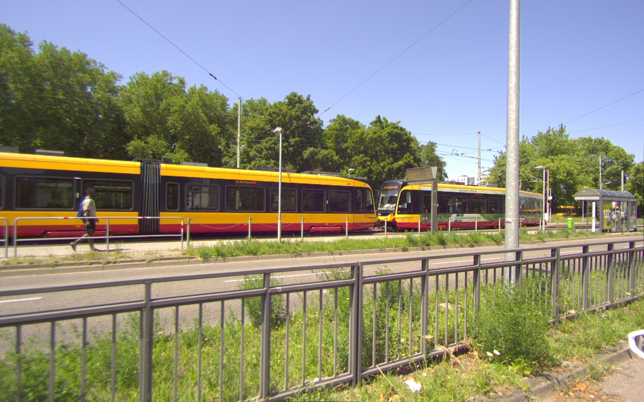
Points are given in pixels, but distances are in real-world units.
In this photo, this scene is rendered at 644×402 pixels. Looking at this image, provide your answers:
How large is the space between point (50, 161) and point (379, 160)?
38289 millimetres

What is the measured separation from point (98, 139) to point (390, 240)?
160 feet

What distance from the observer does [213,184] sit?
52.0ft

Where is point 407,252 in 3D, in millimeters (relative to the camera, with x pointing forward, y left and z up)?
(12165, -3067, -1746)

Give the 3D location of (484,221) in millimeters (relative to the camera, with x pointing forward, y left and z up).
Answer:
(26384, -12816, -1376)

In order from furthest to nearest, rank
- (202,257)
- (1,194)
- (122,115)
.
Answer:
(122,115), (1,194), (202,257)

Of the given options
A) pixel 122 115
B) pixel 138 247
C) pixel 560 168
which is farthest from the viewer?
pixel 560 168

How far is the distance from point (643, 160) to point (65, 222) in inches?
3927

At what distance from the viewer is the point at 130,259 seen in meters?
8.82

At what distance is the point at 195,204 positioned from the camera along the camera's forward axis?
17.9 metres

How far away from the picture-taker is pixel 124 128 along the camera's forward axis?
159 ft

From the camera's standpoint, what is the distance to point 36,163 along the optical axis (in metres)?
12.7

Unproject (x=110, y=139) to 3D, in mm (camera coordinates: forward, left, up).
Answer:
(49308, 31998, 9232)

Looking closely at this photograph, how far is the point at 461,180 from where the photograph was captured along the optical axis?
25.5 m

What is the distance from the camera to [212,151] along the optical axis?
201 ft

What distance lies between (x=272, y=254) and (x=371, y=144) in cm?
3844

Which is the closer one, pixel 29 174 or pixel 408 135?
pixel 29 174

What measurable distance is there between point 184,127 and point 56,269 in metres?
48.7

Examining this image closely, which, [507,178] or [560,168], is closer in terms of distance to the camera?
[507,178]

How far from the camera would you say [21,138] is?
134ft

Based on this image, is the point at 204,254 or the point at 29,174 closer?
the point at 204,254

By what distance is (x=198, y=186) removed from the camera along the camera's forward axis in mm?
17924

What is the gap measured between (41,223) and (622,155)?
340ft
